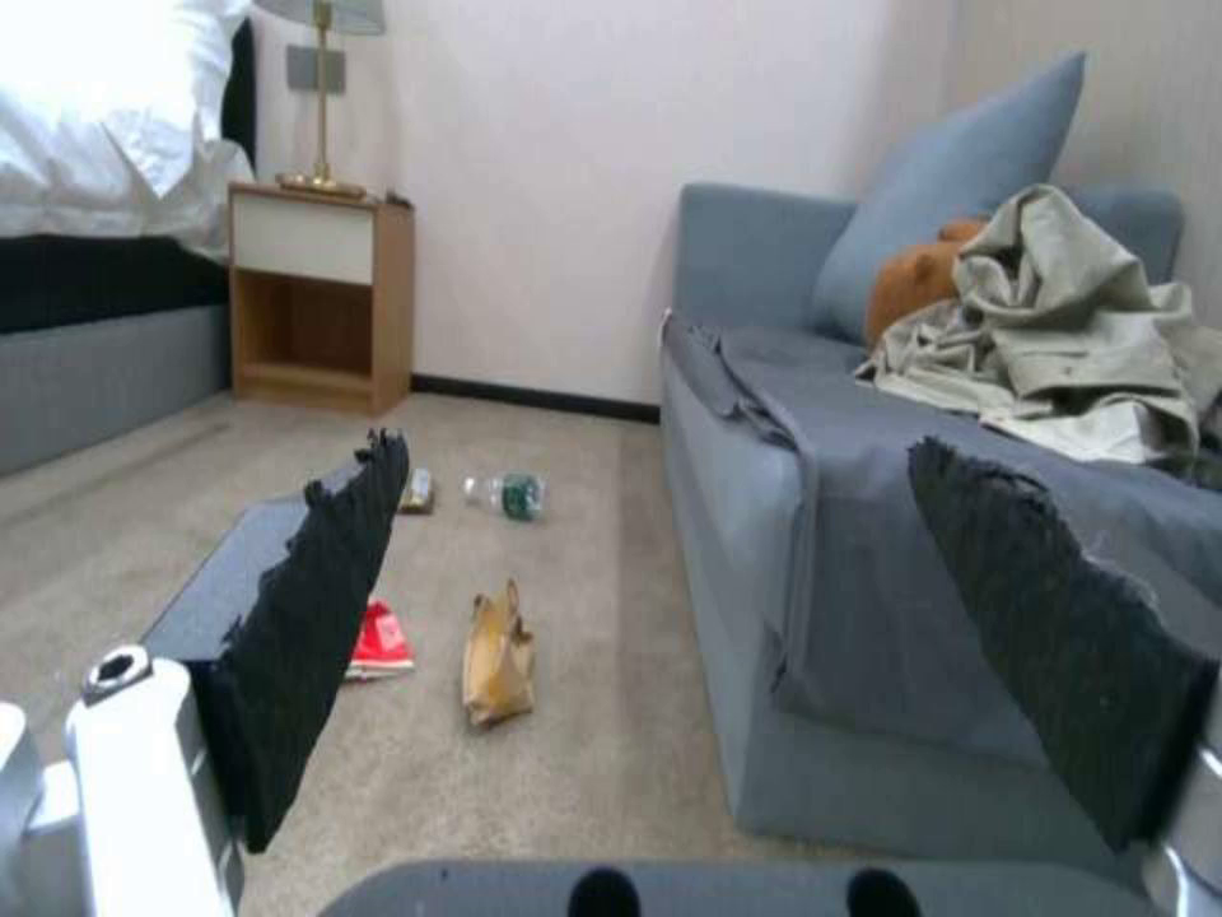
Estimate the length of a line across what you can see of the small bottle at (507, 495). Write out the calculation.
Actual size ≈ 16.9 cm
Edges: (464, 490), (542, 499)
Apparent size = √((542 - 464)² + (499 - 490)²) = 79 px
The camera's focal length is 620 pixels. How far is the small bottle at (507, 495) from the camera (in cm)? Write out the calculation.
Distance from the camera = focal length · actual size / apparent size = 620 · 16.9 / 79 = 132.6 cm
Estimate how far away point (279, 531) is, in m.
0.082
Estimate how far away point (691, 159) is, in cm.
192.9
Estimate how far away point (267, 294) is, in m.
1.805
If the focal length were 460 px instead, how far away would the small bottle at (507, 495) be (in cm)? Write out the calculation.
Distance from the camera = focal length · actual size / apparent size = 460 · 16.9 / 79 = 98.4 cm
